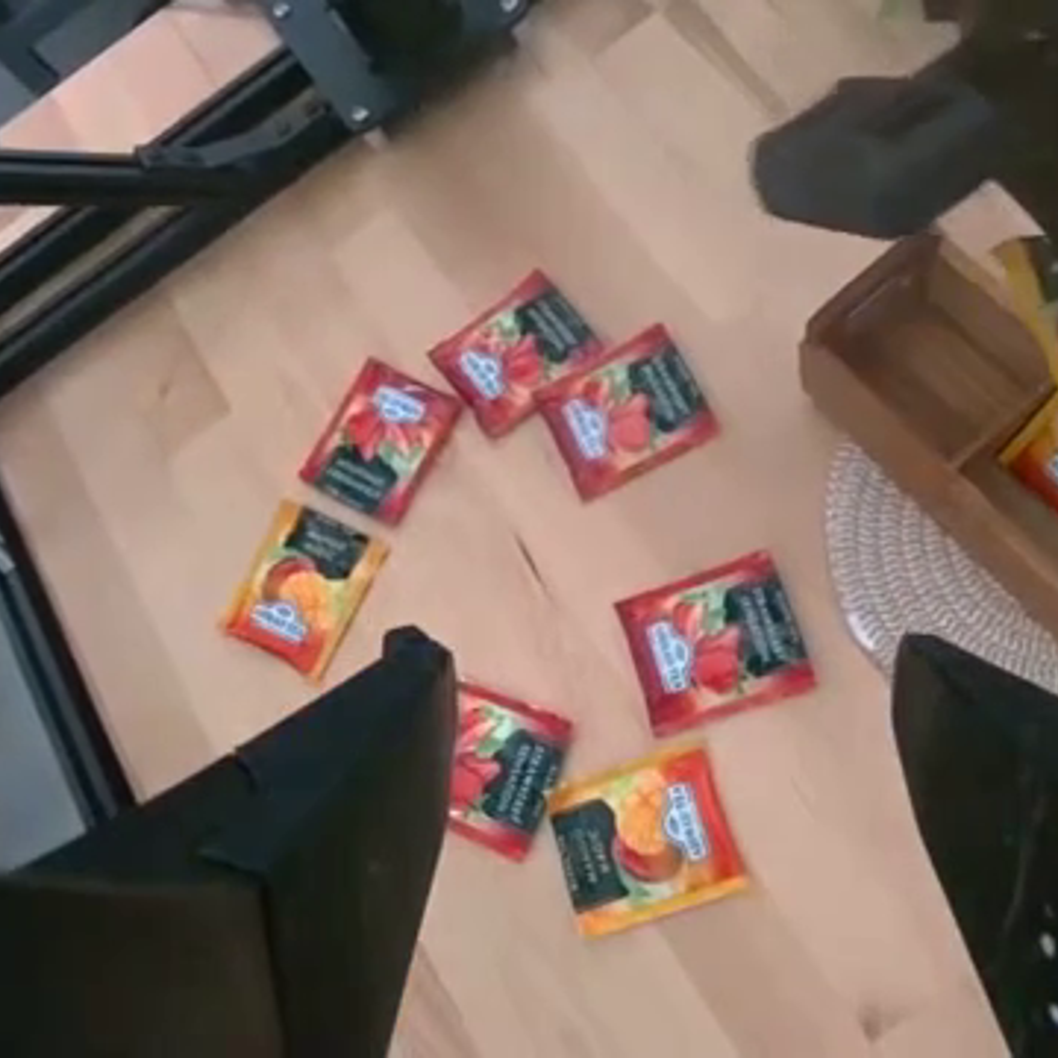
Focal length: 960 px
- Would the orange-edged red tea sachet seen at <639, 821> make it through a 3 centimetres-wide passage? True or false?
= False.
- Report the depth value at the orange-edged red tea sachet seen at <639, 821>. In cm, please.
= 41.7
